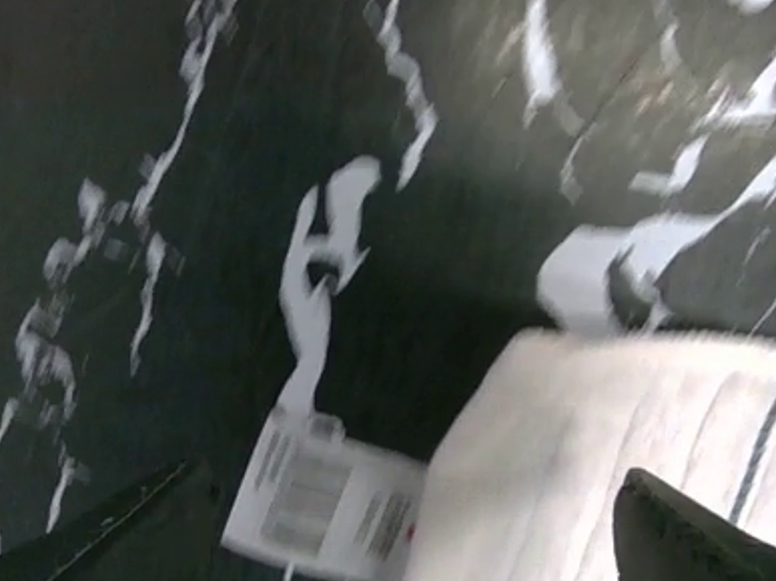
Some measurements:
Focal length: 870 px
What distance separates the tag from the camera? 17.4 cm
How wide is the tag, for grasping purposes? 3.5 cm
